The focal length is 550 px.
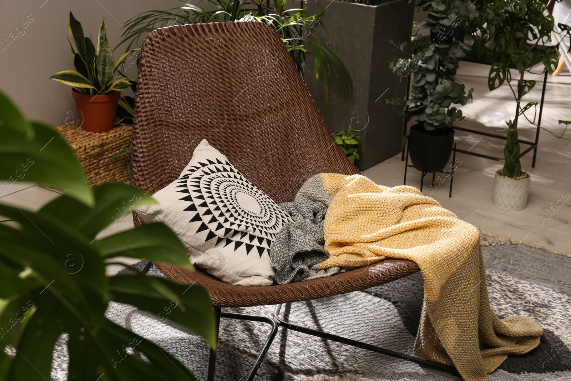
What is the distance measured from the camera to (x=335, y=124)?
3.17 meters

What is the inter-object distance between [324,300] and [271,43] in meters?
0.95

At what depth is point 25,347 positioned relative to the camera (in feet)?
1.34

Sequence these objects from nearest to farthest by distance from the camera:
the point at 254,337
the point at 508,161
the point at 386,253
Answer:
the point at 386,253 < the point at 254,337 < the point at 508,161

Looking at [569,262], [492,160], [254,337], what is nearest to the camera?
[254,337]

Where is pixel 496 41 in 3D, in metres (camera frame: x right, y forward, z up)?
(1.04, 2.69, 0.73)

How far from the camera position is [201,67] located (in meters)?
1.81

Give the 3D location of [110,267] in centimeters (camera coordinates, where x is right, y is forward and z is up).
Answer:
(-67, 211, -30)

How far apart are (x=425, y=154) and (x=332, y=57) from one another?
718 millimetres

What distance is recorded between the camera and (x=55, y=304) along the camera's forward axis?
1.35 feet

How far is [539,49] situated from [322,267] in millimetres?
1827

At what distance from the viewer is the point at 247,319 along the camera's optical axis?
1.71 meters

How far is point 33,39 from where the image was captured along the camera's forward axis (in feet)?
8.64

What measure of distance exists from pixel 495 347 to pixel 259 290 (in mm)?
861

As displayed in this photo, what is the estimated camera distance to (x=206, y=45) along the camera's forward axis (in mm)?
1827

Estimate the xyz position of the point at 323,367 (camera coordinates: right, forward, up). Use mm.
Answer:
(112, 1636, -529)

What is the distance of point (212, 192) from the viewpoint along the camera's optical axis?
155 cm

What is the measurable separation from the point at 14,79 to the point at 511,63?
2404mm

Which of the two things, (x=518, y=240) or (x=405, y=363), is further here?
(x=518, y=240)

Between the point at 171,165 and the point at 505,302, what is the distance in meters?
1.27

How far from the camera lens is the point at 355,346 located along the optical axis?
1.69 m

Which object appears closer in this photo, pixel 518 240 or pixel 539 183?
pixel 518 240
